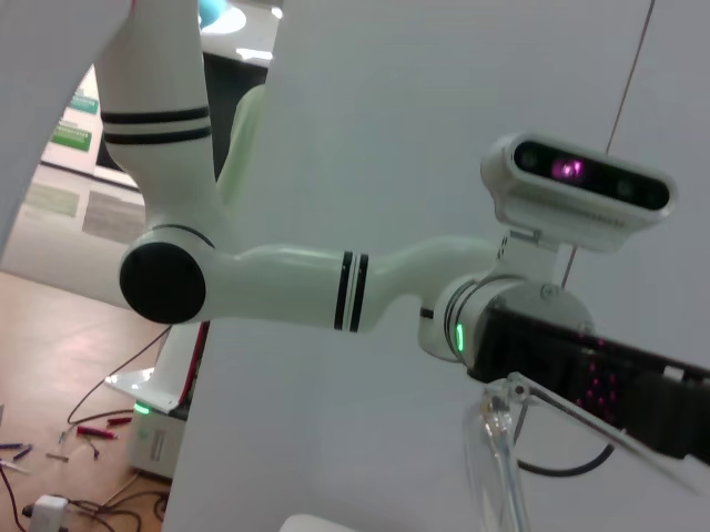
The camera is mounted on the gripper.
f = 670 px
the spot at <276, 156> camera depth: 74.7 cm
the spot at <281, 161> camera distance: 74.7 cm
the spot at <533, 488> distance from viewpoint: 73.5 cm
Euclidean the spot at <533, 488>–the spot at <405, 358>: 19.6 cm
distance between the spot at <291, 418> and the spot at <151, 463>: 112.9 cm
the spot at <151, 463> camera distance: 174.5 cm
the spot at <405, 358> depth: 74.4 cm
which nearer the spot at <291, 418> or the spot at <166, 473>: the spot at <291, 418>
